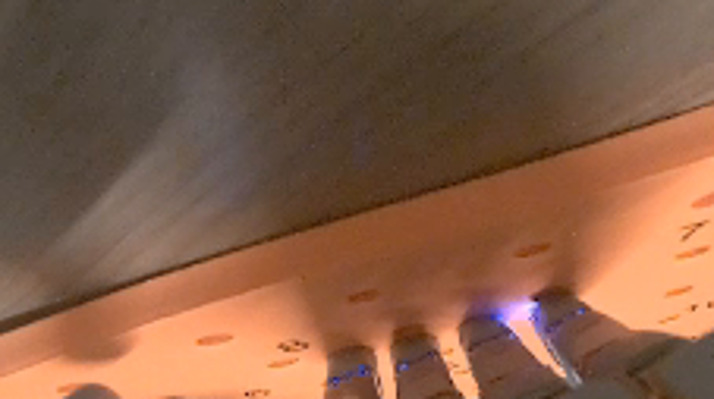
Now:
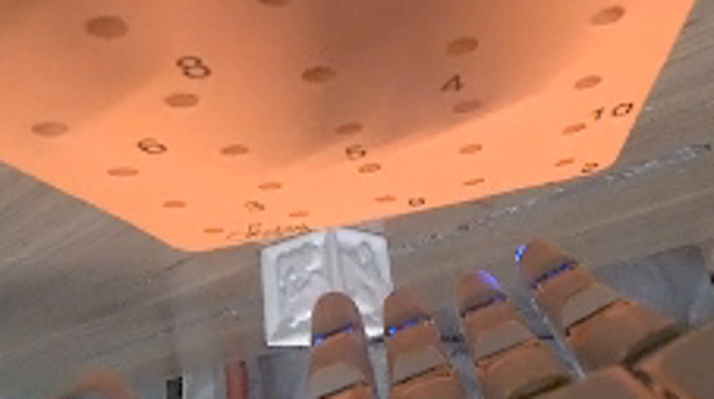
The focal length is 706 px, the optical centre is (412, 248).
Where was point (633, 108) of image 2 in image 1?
out of view
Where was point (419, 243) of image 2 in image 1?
hidden
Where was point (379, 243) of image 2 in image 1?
out of view
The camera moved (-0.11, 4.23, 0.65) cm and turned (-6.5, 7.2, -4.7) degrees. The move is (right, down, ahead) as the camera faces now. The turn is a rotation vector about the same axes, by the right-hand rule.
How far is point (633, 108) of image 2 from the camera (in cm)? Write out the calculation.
Same point in image 1: out of view, so can't triangulate
Estimated depth: about 25.4 cm
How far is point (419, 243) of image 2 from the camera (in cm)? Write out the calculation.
Same point in image 1: hidden, so can't triangulate
Estimated depth: about 43.7 cm
